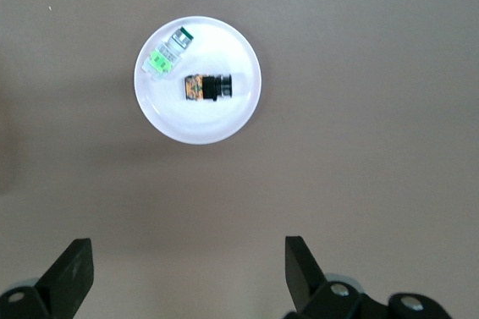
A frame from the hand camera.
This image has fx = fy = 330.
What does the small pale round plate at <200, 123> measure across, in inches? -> Approximately 7 inches.
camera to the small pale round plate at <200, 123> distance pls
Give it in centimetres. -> Looks like 51 centimetres.
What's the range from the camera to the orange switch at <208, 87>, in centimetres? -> 47 centimetres from the camera.
